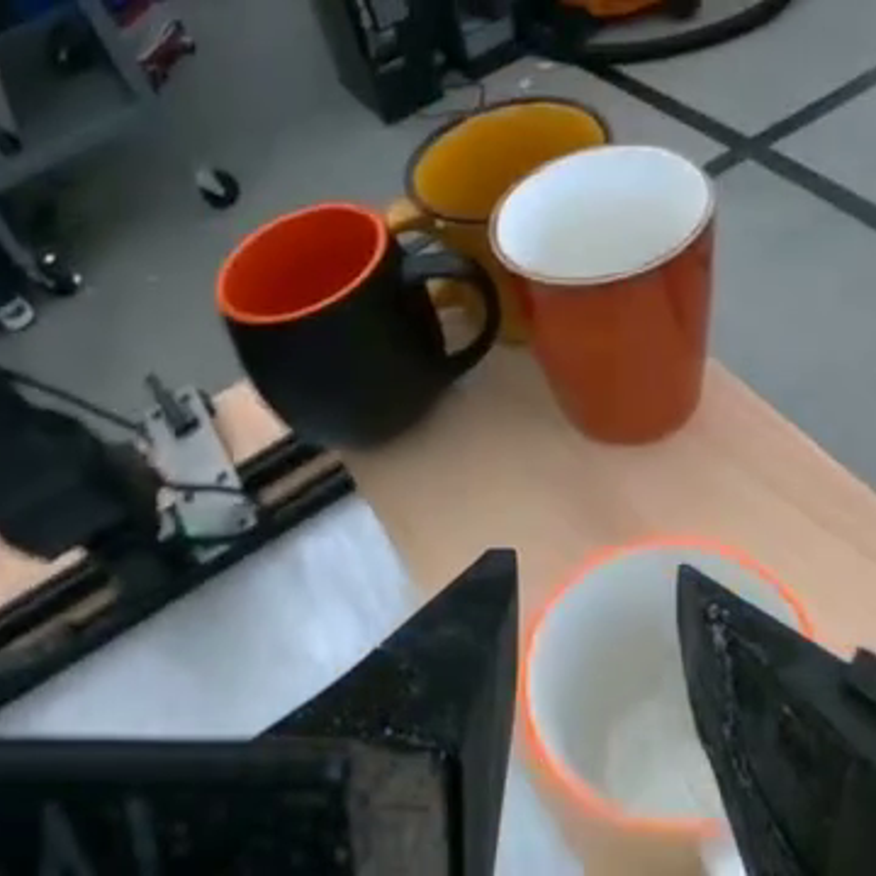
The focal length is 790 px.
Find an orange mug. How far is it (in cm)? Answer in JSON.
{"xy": [599, 229], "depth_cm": 32.2}
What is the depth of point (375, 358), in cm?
37.0
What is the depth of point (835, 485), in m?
0.354
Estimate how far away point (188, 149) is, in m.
2.814
